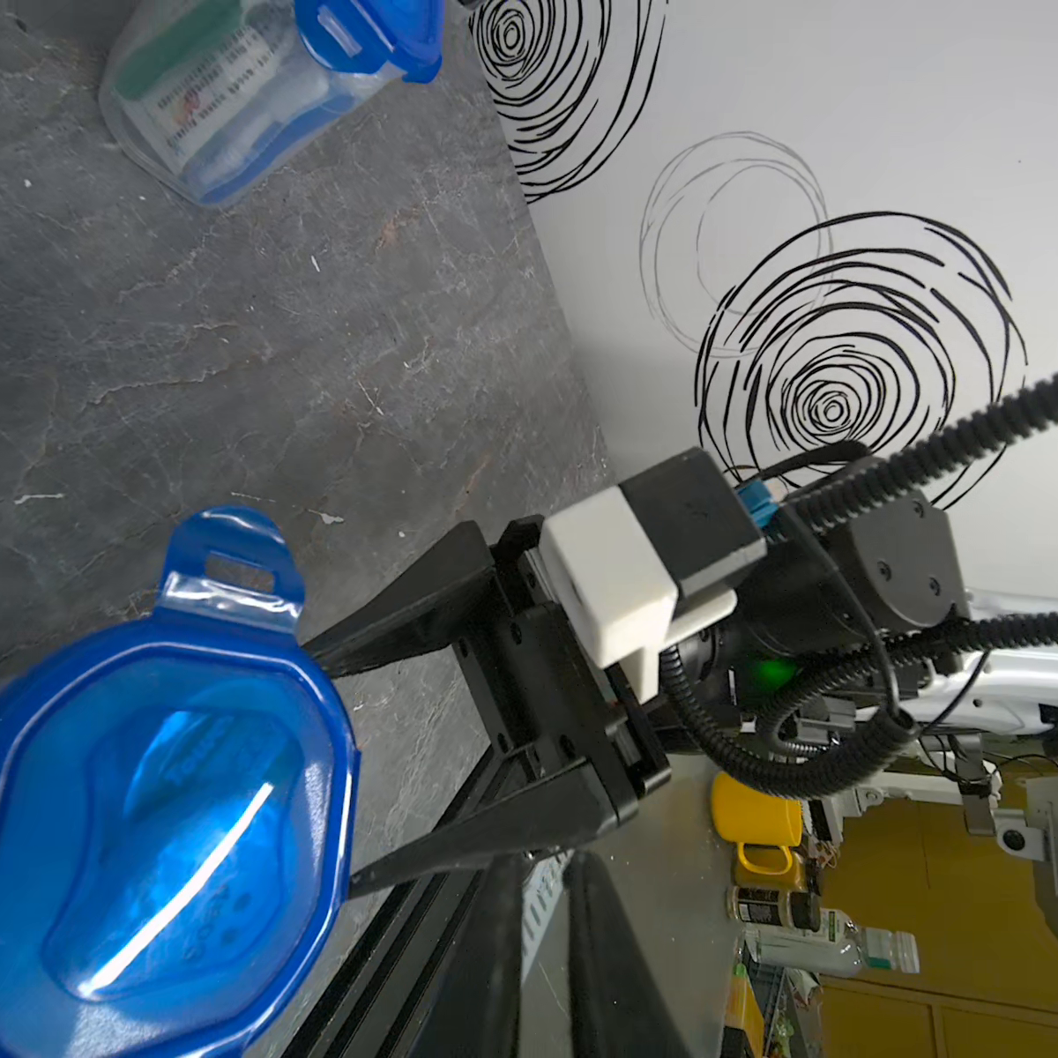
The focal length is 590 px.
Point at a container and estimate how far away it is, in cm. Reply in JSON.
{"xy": [228, 78], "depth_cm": 24.4}
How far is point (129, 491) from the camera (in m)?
0.254
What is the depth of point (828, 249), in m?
0.585
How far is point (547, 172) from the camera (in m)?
0.660
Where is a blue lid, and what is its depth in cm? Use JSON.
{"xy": [358, 34], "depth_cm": 21.9}
